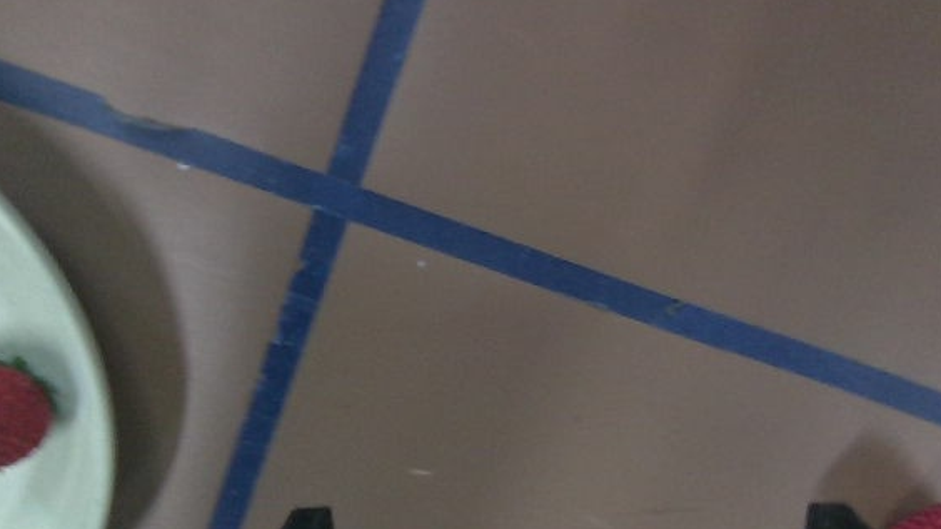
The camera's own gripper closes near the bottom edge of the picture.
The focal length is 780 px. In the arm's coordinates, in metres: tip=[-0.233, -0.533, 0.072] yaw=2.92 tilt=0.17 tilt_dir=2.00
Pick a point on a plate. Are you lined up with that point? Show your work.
Plate: pixel (35, 514)
Spot straight below the gripper: (527, 379)
Offset right in the image ≈ -0.145 m
Offset up in the image ≈ -0.032 m
Image right, in the arm's axes = (cos(yaw), sin(yaw)) = (cos(2.92), sin(2.92)) = (-0.976, 0.220)
Image up, in the arm's axes = (-sin(yaw), cos(yaw)) = (-0.220, -0.976)
Move = offset right × image right + offset up × image up = -0.145 × (-0.976, 0.220) + (-0.032) × (-0.220, -0.976) = (0.149, -0.001) m
Target = tip + move = (-0.233, -0.533) + (0.149, -0.001) = (-0.084, -0.534) m
Distance to move = √(0.149² + (-0.001)²) = 0.149 m
Lined up (within 0.02 m)? 0.149 ≥ 0.02, so no
